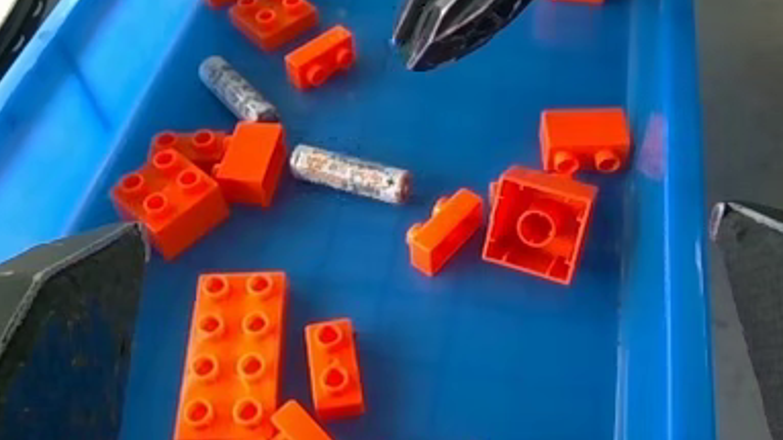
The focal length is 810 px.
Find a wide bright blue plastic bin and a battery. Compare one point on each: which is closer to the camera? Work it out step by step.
Wide bright blue plastic bin: at (579, 381), depth ≈ 24.6 cm
Battery: at (321, 166), depth ≈ 29.8 cm
Comparison: 24.6 < 29.8
Closer to the camera: wide bright blue plastic bin
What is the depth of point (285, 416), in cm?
23.4
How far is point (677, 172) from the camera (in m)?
0.215
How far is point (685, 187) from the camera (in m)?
0.212
